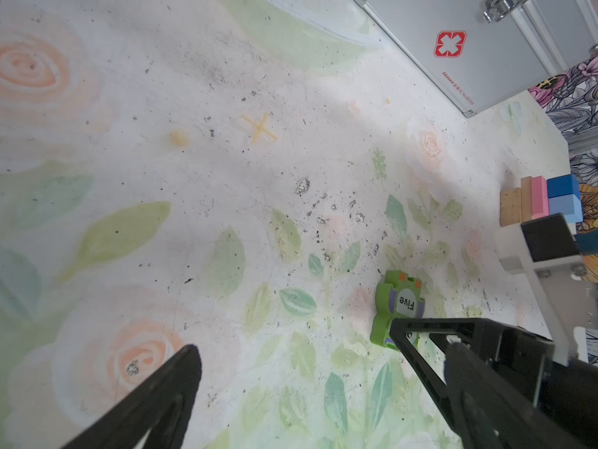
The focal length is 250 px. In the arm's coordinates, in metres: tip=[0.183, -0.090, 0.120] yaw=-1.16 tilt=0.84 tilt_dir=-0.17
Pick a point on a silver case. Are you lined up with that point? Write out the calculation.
Silver case: pixel (509, 66)
Where the gripper would land if lowered straight down: (243, 319)
Offset right in the picture ≈ 0.300 m
Offset up in the picture ≈ 0.273 m
Picture right, in the arm's axes = (cos(yaw), sin(yaw)) = (cos(-1.16), sin(-1.16)) = (0.399, -0.917)
Picture up, in the arm's axes = (-sin(yaw), cos(yaw)) = (0.917, 0.399)
Move = offset right × picture right + offset up × picture up = 0.300 × (0.399, -0.917) + 0.273 × (0.917, 0.399) = (0.370, -0.166) m
Goal = tip + move = (0.183, -0.090) + (0.370, -0.166) = (0.553, -0.256) m
Distance to move = √(0.370² + (-0.166)²) = 0.406 m
Lined up (within 0.02 m)? 0.406 ≥ 0.02, so no
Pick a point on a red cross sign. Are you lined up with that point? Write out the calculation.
Red cross sign: pixel (450, 43)
Where the gripper would land if lowered straight down: (243, 319)
Offset right in the picture ≈ 0.228 m
Offset up in the picture ≈ 0.298 m
Picture right, in the arm's axes = (cos(yaw), sin(yaw)) = (cos(-1.16), sin(-1.16)) = (0.399, -0.917)
Picture up, in the arm's axes = (-sin(yaw), cos(yaw)) = (0.917, 0.399)
Move = offset right × picture right + offset up × picture up = 0.228 × (0.399, -0.917) + 0.298 × (0.917, 0.399) = (0.364, -0.090) m
Goal = tip + move = (0.183, -0.090) + (0.364, -0.090) = (0.547, -0.180) m
Distance to move = √(0.364² + (-0.090)²) = 0.375 m
Lined up (within 0.02 m)? 0.375 ≥ 0.02, so no
